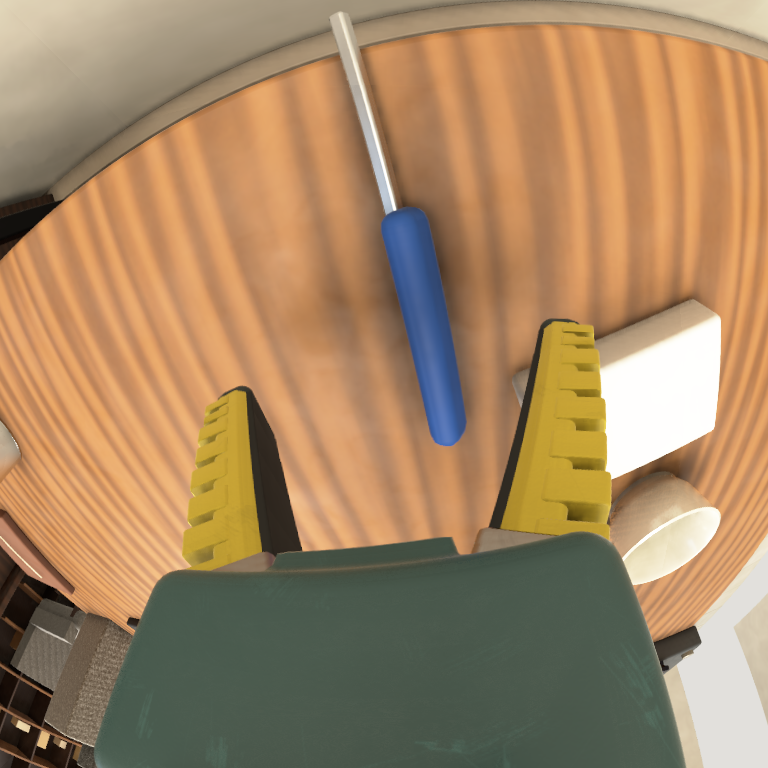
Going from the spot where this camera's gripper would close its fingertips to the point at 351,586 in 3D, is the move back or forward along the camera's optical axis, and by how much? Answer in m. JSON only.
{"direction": "back", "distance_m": 0.093}

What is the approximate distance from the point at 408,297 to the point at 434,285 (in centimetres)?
1.3

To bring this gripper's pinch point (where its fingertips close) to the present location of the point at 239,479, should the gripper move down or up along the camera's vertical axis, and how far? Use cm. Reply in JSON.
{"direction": "down", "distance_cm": 2.4}

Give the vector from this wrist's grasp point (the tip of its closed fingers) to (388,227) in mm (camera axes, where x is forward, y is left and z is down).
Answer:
(12, 2, -67)

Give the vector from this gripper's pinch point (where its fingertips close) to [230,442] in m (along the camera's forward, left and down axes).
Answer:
(-0.033, 0.050, 0.017)

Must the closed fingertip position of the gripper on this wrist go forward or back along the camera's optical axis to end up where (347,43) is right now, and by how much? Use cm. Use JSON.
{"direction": "back", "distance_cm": 2.5}

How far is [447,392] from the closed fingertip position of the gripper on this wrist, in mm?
57

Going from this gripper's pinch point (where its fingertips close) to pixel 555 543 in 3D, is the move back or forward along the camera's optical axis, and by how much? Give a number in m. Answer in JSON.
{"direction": "back", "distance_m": 0.096}

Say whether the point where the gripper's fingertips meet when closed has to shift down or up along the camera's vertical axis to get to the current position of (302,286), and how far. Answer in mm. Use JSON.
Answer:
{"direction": "up", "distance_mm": 50}

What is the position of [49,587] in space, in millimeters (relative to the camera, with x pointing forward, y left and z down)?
(2227, 3146, 1914)

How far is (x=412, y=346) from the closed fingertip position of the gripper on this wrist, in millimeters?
47

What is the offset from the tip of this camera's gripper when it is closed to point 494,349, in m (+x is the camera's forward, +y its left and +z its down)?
(0.059, -0.055, -0.019)

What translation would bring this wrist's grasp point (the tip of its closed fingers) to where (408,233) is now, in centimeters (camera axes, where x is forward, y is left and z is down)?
(1.1, -0.6, -6.4)

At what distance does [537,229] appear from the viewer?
16.5 cm

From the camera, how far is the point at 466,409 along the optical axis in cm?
22.1

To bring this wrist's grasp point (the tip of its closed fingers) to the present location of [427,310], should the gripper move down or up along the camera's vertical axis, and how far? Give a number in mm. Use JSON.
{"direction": "up", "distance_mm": 34}

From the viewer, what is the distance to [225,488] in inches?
3.49

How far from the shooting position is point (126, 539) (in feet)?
1.093

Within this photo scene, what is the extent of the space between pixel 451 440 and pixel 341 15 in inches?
8.62
